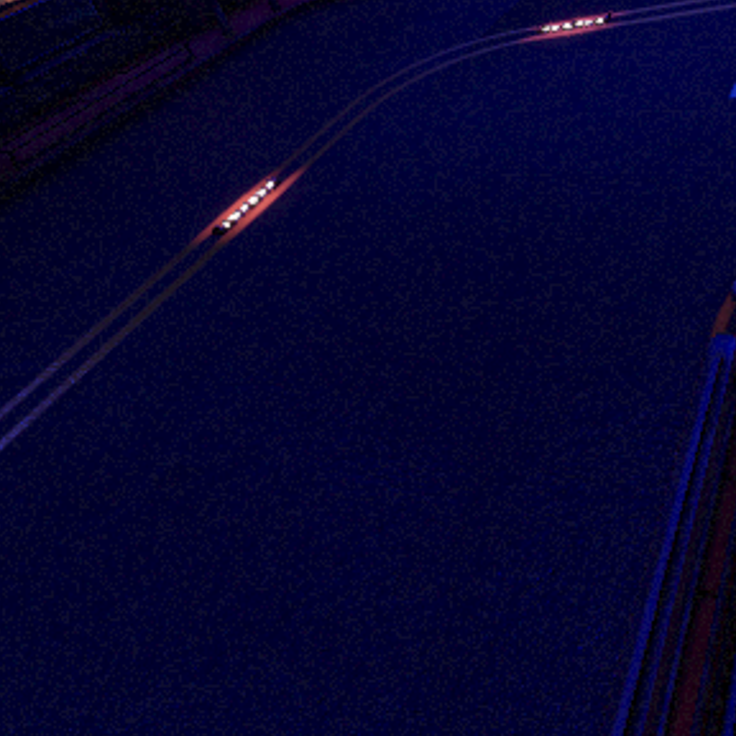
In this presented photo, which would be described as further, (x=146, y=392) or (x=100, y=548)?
(x=146, y=392)

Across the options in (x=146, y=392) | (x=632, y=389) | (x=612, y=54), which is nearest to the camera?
(x=632, y=389)

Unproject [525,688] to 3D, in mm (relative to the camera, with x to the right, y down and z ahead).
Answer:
(824, 1541, 4410)

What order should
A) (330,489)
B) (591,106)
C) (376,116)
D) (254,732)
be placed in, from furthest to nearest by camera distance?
(376,116) > (591,106) > (330,489) > (254,732)

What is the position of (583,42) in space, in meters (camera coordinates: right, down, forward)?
(3.12, -4.74, 10.96)

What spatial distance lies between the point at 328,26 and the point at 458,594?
15242 millimetres

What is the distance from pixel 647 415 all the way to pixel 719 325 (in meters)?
0.95

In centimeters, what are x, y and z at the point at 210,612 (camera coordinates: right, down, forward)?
(-90, 142, 576)

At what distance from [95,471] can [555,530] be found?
411 cm

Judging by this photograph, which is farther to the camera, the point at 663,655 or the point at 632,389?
the point at 632,389

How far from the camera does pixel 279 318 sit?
824cm

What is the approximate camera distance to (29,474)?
789cm

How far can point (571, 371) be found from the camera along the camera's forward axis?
593 centimetres

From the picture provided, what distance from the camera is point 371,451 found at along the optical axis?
6.23m

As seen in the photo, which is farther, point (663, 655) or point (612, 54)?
point (612, 54)

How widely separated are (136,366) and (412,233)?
2948 mm

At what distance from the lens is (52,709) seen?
226 inches

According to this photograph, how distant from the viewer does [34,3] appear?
19.8 meters

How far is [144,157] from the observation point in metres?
14.3

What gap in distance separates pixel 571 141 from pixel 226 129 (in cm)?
714

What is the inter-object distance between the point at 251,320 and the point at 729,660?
565 cm

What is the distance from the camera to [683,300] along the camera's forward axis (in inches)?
235

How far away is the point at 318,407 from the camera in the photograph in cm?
689
